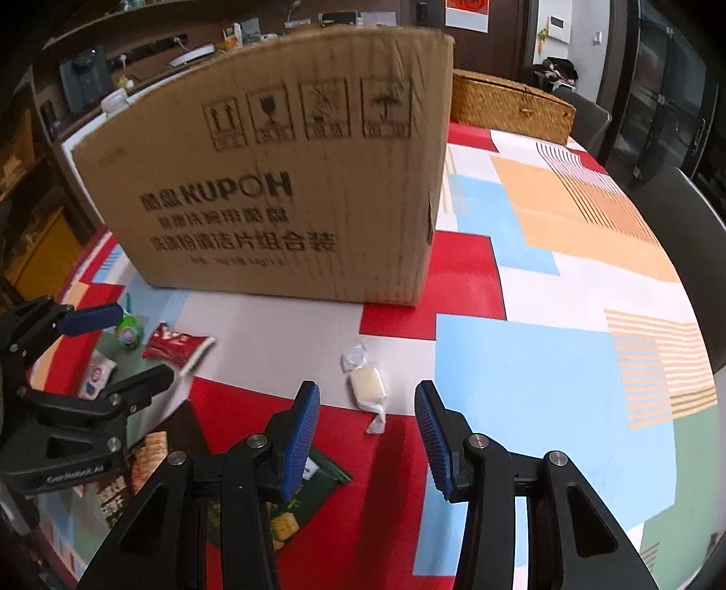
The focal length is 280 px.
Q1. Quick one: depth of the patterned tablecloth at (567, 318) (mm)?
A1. approximately 168 millimetres

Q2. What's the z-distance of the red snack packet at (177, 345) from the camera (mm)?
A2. approximately 151 millimetres

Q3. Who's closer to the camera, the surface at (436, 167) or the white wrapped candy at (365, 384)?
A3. the surface at (436, 167)

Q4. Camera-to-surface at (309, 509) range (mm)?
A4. approximately 106 millimetres

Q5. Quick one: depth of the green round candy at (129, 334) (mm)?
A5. approximately 158 millimetres

